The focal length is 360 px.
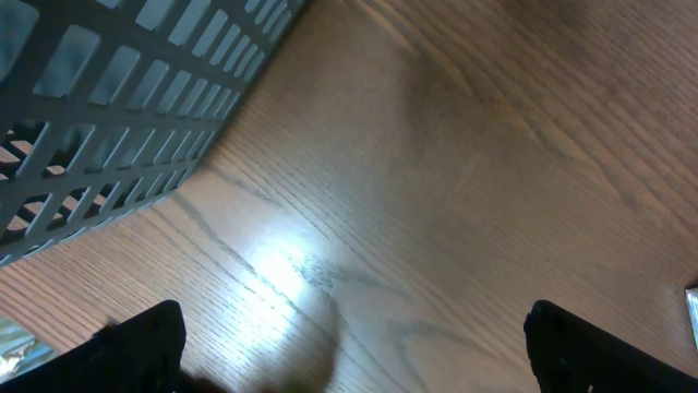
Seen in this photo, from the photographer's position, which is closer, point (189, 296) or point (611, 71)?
point (611, 71)

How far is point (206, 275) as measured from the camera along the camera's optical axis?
345mm

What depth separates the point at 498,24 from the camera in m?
0.304

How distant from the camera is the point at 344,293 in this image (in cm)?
33.8

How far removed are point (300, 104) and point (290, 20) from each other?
70 millimetres

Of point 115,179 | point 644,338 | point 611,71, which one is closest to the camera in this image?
point 115,179

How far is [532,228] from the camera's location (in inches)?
12.59

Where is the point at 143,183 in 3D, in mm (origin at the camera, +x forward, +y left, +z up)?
(238, 141, 9)

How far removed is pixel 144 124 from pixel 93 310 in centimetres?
27.3

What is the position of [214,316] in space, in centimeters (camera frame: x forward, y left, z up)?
(34.9, 13.6, -11.7)

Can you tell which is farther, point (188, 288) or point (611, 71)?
point (188, 288)

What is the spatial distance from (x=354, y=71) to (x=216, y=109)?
124 mm

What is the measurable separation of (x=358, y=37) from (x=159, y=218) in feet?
0.831

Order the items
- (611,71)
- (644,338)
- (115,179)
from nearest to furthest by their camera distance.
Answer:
(115,179) → (611,71) → (644,338)

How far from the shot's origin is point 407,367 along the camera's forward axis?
34.1 centimetres

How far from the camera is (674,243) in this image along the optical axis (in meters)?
0.313

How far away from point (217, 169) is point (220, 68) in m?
0.126

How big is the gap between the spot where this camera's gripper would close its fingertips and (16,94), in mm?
124

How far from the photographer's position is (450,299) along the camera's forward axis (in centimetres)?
33.1

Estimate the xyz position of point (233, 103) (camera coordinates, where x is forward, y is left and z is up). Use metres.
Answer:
(0.304, 0.102, 0.081)

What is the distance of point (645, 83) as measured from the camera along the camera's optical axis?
30.1cm

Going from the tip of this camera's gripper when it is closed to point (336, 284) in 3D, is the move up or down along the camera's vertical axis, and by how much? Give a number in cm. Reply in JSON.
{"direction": "down", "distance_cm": 4.9}

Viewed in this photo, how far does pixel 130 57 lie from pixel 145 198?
14.0 centimetres

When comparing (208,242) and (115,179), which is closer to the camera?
(115,179)

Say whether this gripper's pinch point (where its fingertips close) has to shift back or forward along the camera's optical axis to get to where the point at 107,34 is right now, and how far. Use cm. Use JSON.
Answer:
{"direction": "forward", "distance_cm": 3.1}

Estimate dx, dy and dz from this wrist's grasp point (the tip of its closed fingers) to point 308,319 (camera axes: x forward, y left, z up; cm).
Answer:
(24.7, 4.1, -8.4)

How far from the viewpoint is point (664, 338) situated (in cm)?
32.2
